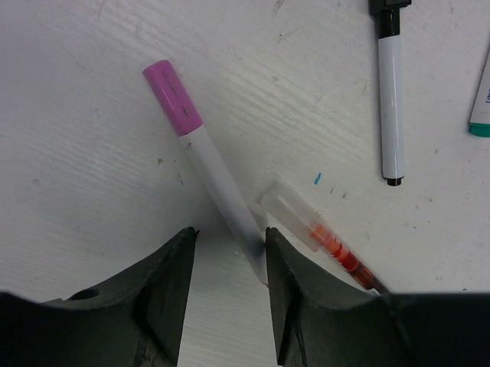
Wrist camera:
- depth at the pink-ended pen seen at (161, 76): 12.4 cm
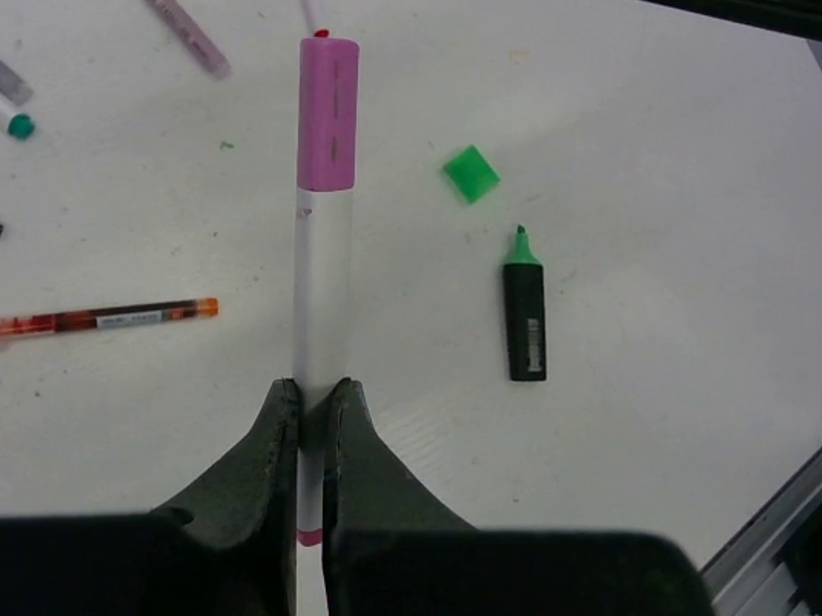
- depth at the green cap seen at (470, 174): 38.3 cm
